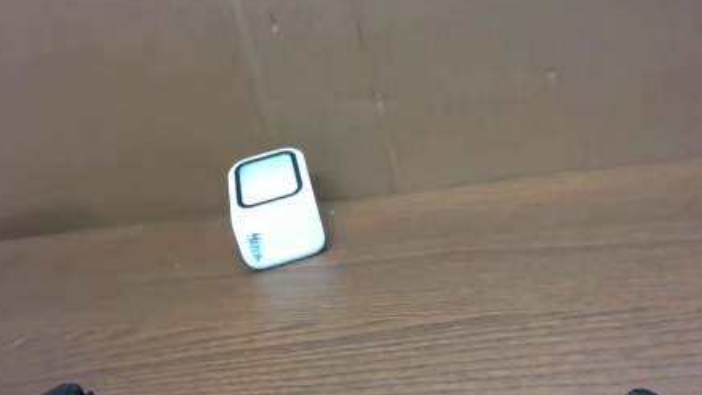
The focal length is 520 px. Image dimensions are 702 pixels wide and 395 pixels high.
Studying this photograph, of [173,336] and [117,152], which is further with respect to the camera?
[117,152]

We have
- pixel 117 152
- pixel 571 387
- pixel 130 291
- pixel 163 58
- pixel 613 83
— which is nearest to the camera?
pixel 571 387

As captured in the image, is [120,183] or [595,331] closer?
[595,331]

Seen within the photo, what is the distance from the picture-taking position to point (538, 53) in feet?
1.796

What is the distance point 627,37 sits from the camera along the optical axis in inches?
20.38

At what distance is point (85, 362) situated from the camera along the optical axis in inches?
18.64

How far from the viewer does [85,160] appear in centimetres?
78.6

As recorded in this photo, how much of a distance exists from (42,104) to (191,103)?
0.244m

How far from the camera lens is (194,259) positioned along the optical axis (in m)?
0.622

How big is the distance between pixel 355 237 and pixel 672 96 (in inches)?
14.27

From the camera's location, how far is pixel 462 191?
0.616m

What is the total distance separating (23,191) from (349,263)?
2.052ft

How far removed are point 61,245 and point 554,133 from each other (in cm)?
70.4

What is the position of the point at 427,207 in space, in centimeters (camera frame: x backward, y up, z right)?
(-59.7, -1.2, 8.9)

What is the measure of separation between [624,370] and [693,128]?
345mm

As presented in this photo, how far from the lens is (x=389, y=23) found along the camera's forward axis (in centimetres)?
57.5

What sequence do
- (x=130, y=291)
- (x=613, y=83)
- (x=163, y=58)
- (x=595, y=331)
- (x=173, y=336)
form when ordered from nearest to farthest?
(x=595, y=331) < (x=173, y=336) < (x=613, y=83) < (x=130, y=291) < (x=163, y=58)

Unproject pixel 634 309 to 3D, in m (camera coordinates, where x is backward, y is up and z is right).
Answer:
(-0.360, -0.080, 0.203)

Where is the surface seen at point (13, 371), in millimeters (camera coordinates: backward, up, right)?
(-489, -165, -318)

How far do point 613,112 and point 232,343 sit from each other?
454mm

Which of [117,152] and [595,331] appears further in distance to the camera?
[117,152]

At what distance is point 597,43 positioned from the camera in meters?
0.527

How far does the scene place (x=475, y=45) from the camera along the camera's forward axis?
561 millimetres
